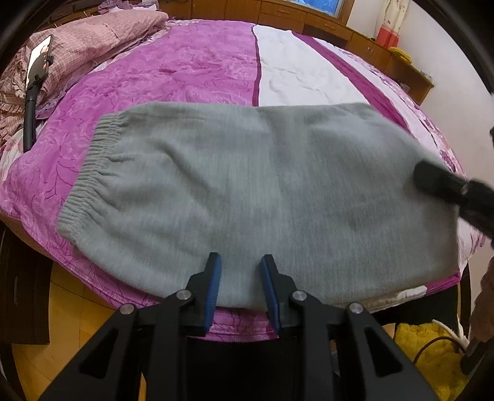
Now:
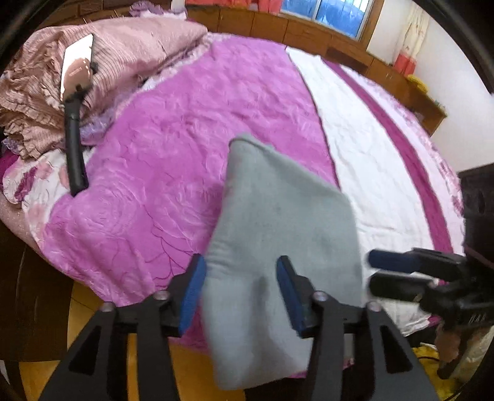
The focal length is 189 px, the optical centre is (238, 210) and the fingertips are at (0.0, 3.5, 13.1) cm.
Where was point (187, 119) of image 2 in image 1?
[119, 83]
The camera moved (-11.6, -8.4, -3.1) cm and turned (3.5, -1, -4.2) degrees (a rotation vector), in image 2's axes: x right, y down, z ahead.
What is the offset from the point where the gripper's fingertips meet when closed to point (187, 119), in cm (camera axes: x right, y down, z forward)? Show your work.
In image 1: (119, 83)
Lens distortion: too large to triangulate
Depth ≈ 28.6 cm
Right of the camera ≈ -8.6 cm
Down from the camera ≈ -15.5 cm
Offset = (right, down, depth) - fingertips = (-8.6, -15.5, 28.6) - (0.0, 3.5, 13.1) = (-8.6, -19.0, 15.5) cm
Would the fingertips close on that exact spot? no
